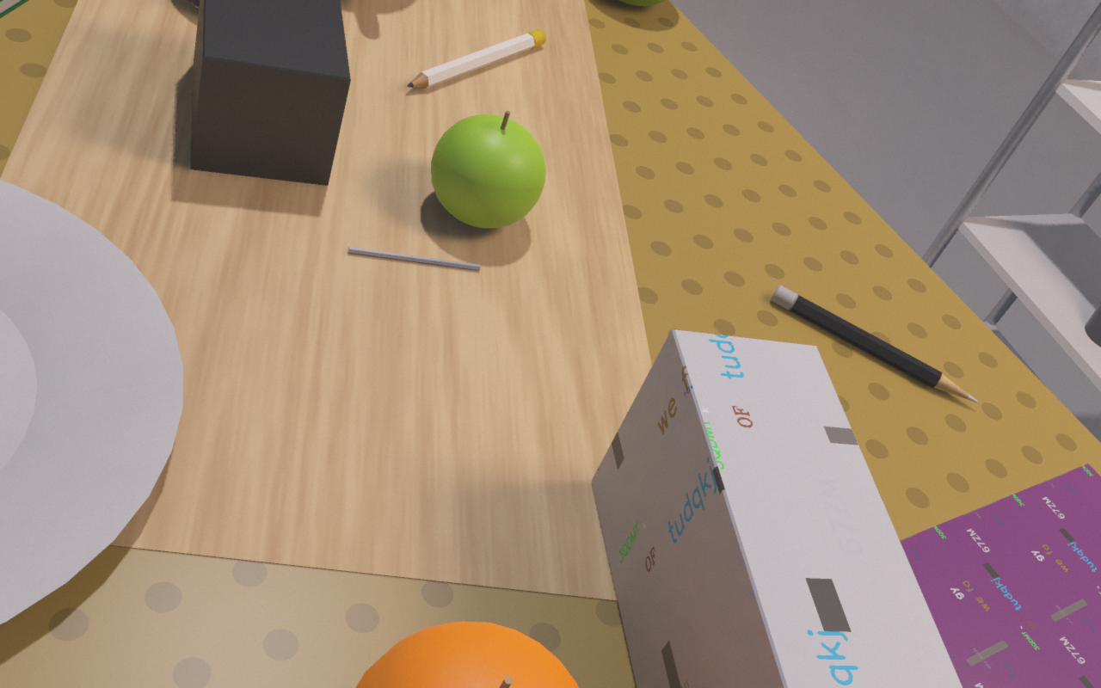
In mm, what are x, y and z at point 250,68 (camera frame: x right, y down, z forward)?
(-140, -129, 532)

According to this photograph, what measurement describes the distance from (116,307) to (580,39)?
1.366 ft

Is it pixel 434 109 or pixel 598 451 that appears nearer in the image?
pixel 598 451

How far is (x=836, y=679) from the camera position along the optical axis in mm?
345

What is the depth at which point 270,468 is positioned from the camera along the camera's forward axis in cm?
45.6

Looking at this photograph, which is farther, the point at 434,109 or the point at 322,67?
the point at 434,109

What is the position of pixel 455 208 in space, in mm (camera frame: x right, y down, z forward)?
(-48, -69, 581)

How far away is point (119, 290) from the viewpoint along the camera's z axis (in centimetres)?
48.0

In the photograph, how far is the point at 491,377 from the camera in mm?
530

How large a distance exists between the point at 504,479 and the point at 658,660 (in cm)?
10.8

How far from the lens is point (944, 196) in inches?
99.44

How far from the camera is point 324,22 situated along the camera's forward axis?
574 millimetres

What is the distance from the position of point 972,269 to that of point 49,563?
2.227m

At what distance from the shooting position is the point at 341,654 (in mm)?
410

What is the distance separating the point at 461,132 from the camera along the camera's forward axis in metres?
0.574

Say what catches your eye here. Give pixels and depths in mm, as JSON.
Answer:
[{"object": "pencil", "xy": [866, 341], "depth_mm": 627}]

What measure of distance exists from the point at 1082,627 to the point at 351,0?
0.548 metres

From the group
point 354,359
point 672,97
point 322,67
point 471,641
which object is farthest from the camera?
point 672,97
